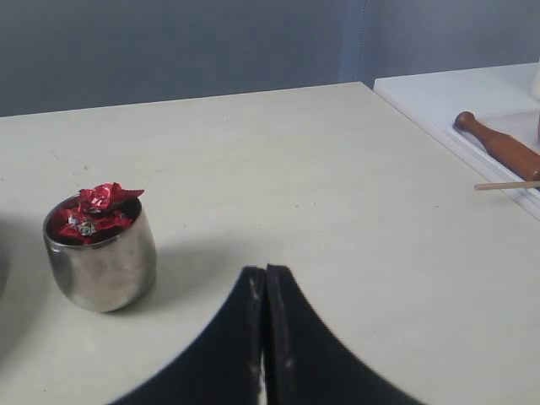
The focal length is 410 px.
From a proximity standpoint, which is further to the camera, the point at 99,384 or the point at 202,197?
the point at 202,197

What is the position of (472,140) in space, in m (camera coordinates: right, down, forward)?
(0.269, -0.059, 0.554)

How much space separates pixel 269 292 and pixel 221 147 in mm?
442

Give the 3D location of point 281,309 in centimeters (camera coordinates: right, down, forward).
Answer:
(0.3, 2.7, 9.1)

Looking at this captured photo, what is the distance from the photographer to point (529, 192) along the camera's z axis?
0.440 metres

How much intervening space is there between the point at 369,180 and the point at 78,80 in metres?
0.649

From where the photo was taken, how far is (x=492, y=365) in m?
0.289

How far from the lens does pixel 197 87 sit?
0.906 metres

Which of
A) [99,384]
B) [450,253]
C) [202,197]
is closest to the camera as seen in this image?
[99,384]

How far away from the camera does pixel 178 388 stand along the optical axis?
0.203 feet

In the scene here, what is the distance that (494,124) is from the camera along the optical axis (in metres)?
0.594

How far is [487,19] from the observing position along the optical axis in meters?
0.929

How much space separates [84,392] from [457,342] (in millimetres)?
259

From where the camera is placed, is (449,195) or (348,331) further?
(449,195)

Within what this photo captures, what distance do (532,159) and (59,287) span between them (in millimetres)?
495

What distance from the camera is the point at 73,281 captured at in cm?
30.0

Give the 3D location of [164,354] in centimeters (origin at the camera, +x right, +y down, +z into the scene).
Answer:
(-7.3, 11.9, 29.3)

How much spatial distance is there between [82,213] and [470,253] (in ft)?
1.077

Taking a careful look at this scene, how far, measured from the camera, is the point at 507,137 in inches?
20.32

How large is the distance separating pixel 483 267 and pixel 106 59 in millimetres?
762

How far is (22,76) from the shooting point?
31.93 inches

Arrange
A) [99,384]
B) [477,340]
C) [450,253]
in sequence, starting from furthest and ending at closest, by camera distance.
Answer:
1. [450,253]
2. [477,340]
3. [99,384]
